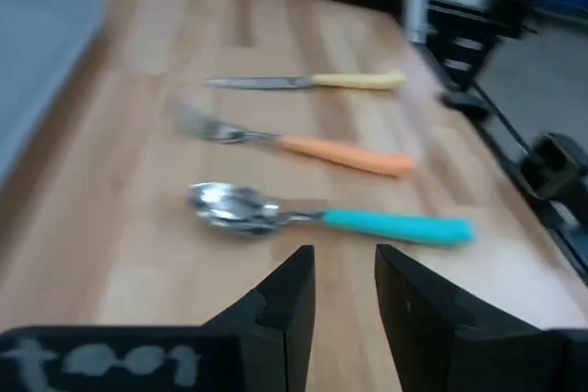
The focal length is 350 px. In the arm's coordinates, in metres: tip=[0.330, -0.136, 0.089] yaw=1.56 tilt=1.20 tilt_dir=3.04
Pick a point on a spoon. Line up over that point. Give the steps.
Spoon: pixel (326, 218)
Spot straight below the gripper: (290, 380)
Gap right in the image: about 0.015 m
Gap up in the image: about 0.100 m
Image right, in the arm's axes = (cos(yaw), sin(yaw)) = (cos(1.56), sin(1.56)) = (0.011, 1.000)
Image up, in the arm's axes = (-sin(yaw), cos(yaw)) = (-1.000, 0.011)
Move = gap right * image right + gap up * image up = 0.015 * (0.011, 1.000) + 0.100 * (-1.000, 0.011) = (-0.100, 0.016) m
Goal = tip + move = (0.330, -0.136) + (-0.100, 0.016) = (0.230, -0.120) m
Length of the move = sqrt((-0.100)^2 + 0.016^2) = 0.101 m
Lined up already (within 0.02 m)? 0.101 >= 0.02, so no
